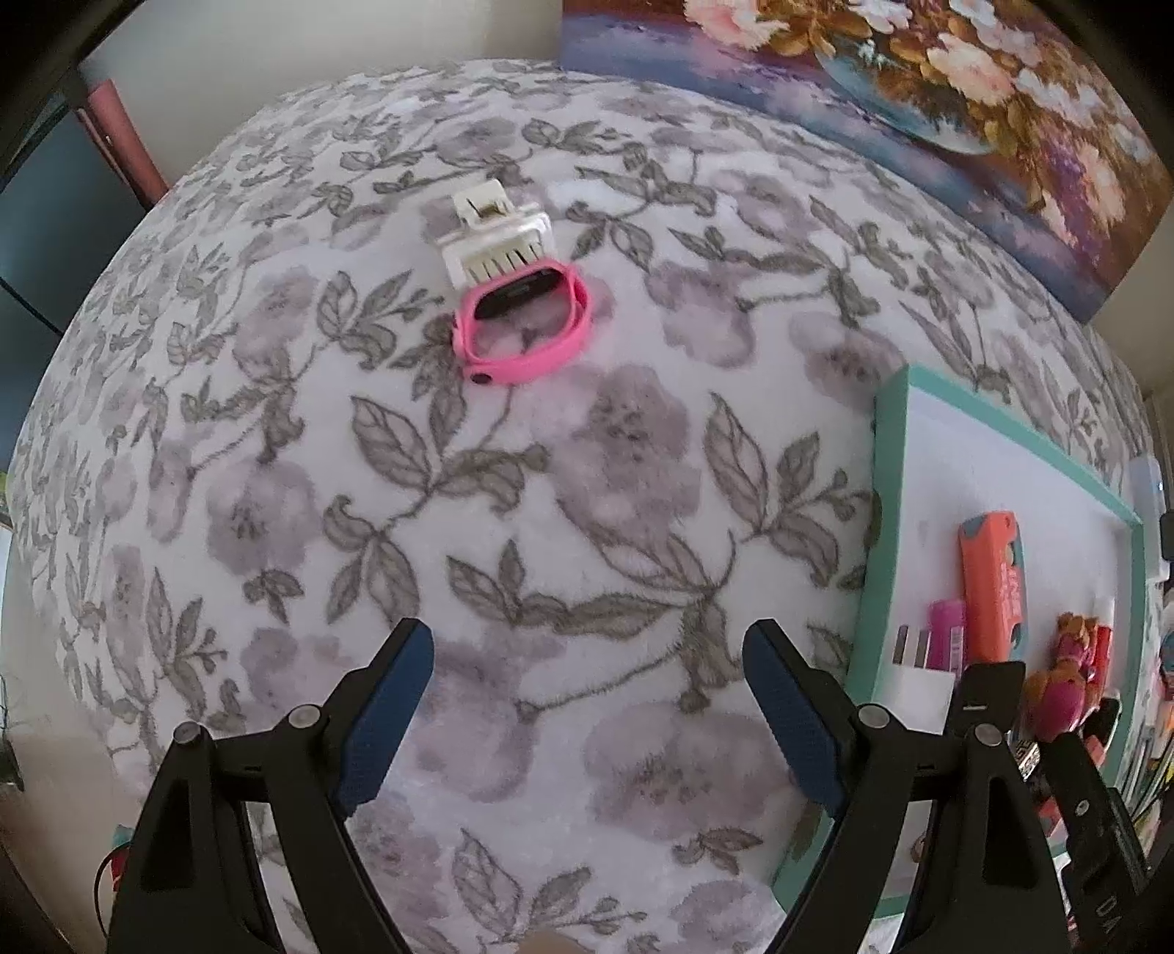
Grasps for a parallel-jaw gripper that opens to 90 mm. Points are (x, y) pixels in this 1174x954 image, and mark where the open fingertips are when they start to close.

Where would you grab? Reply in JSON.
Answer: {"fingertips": [[435, 313], [600, 270]]}

